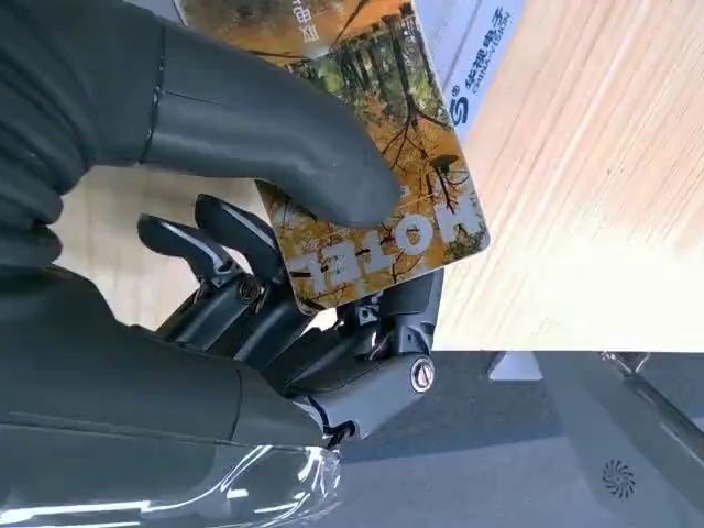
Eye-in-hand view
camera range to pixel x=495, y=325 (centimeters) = 24.2
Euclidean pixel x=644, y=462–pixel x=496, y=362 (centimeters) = 49.6
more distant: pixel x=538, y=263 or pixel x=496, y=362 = pixel x=496, y=362
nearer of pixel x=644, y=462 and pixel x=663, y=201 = pixel x=663, y=201
